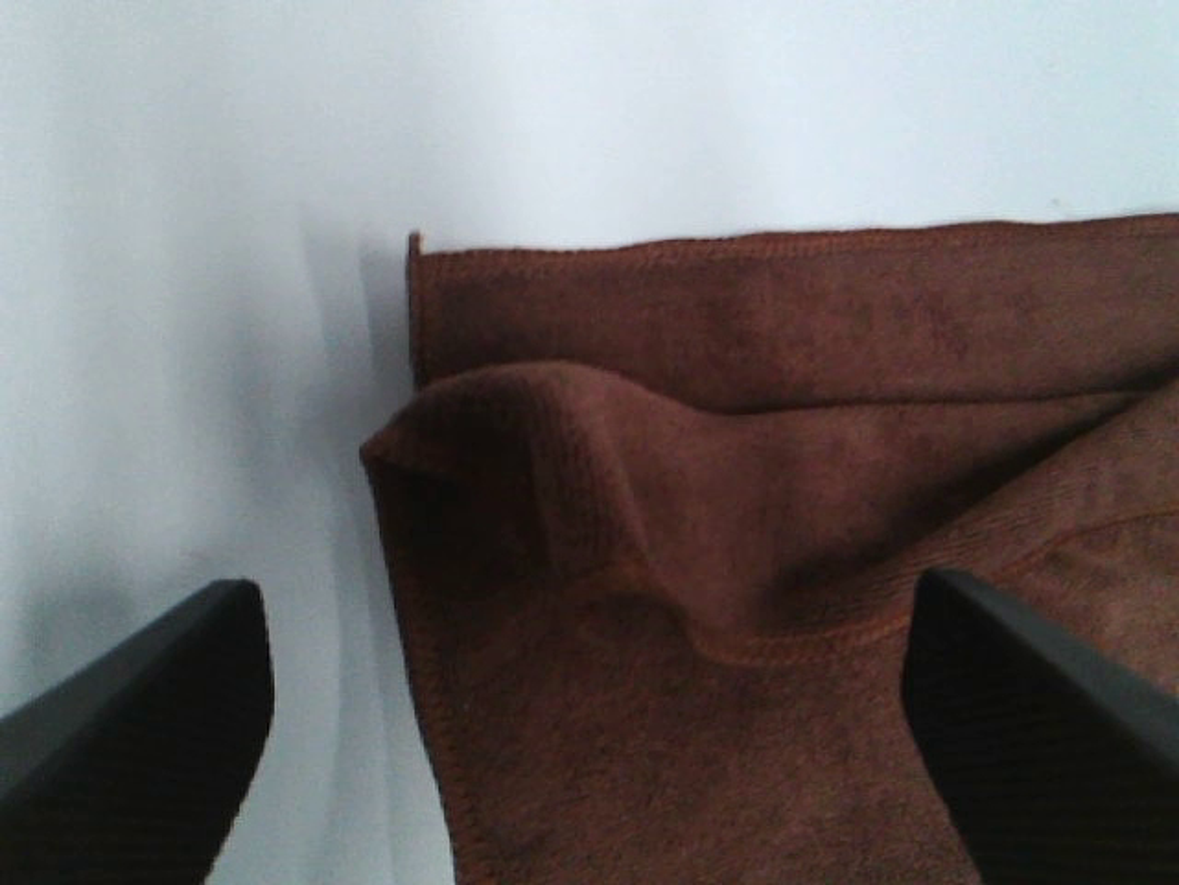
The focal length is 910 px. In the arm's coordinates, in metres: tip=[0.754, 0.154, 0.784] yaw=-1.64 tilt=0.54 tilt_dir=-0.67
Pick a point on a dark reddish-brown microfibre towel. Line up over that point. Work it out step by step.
Dark reddish-brown microfibre towel: pixel (737, 611)
Spot straight below the gripper: (489, 591)
Gap right in the picture ≈ 0.049 m
Gap up in the picture ≈ -0.005 m
Picture right, in the arm's axes = (cos(yaw), sin(yaw)) = (cos(-1.64), sin(-1.64)) = (-0.069, -0.998)
Picture up, in the arm's axes = (-sin(yaw), cos(yaw)) = (0.998, -0.069)
Move = gap right × picture right + gap up × picture up = 0.049 × (-0.069, -0.998) + (-0.005) × (0.998, -0.069) = (-0.008, -0.049) m
Goal = tip + move = (0.754, 0.154) + (-0.008, -0.049) = (0.746, 0.105) m
Length of the move = √((-0.008)² + (-0.049)²) = 0.050 m
Lined up before the move (within 0.02 m)? 0.050 ≥ 0.02, so no
